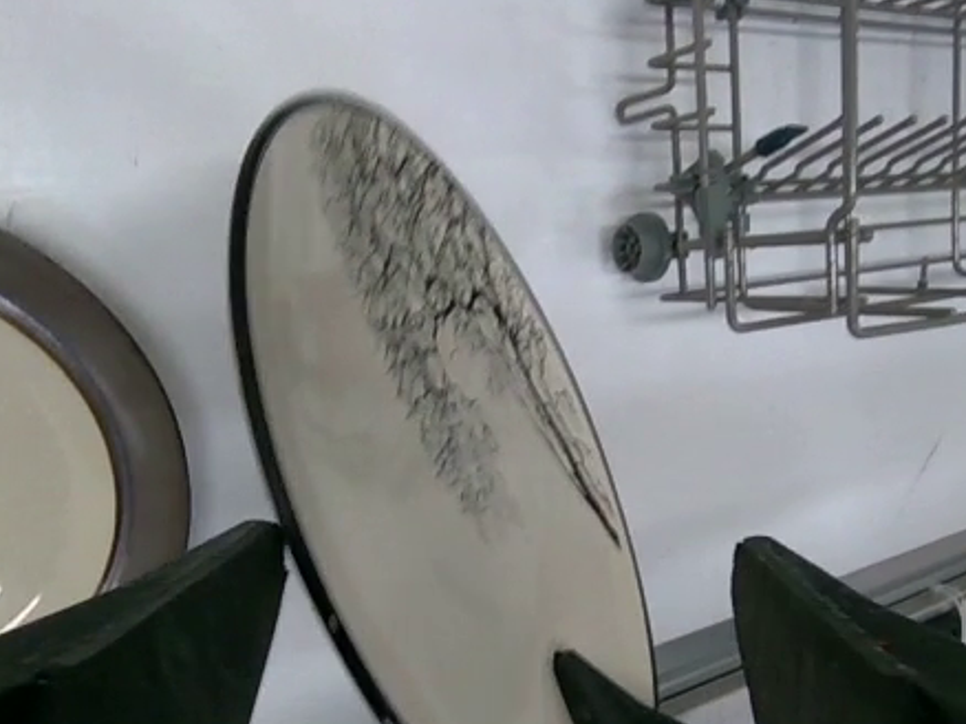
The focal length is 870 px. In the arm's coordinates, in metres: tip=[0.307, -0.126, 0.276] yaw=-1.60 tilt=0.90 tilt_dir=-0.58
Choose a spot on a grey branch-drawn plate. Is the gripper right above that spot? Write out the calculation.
Grey branch-drawn plate: at (433, 460)
Where the gripper would land: (187, 405)
Offset right in the picture ≈ 0.021 m
Offset up in the picture ≈ 0.003 m
Picture right, in the arm's axes = (cos(yaw), sin(yaw)) = (cos(-1.60), sin(-1.60)) = (-0.029, -1.000)
Picture up, in the arm's axes = (-sin(yaw), cos(yaw)) = (1.000, -0.029)
Move = offset right × picture right + offset up × picture up = 0.021 × (-0.029, -1.000) + 0.003 × (1.000, -0.029) = (0.002, -0.021) m
Target = tip + move = (0.307, -0.126) + (0.002, -0.021) = (0.309, -0.147) m
Length of the move = √(0.002² + (-0.021)²) = 0.021 m
Lined up (within 0.02 m)? 0.021 ≥ 0.02, so no
